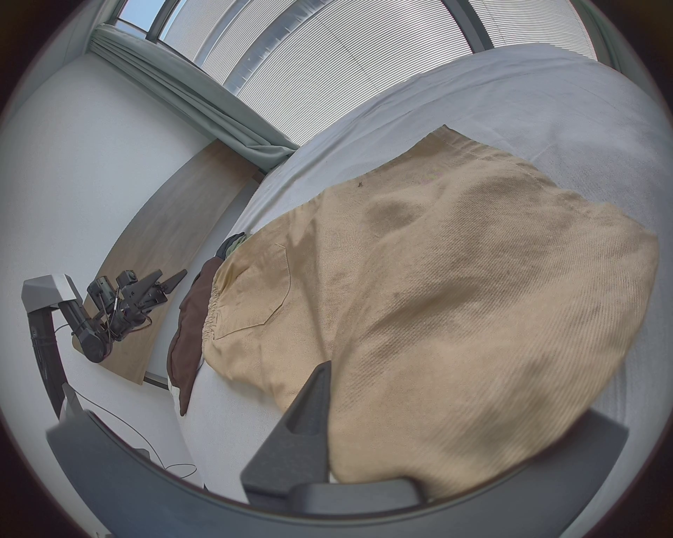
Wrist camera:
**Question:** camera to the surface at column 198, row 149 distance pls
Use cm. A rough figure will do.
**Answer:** about 87 cm

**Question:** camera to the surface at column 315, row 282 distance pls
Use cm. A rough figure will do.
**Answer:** about 16 cm

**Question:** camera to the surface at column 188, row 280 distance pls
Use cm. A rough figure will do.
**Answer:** about 75 cm

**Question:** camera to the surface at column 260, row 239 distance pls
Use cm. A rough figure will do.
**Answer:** about 27 cm

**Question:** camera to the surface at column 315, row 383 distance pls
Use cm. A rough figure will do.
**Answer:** about 8 cm

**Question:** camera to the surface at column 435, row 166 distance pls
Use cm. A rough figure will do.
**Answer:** about 17 cm

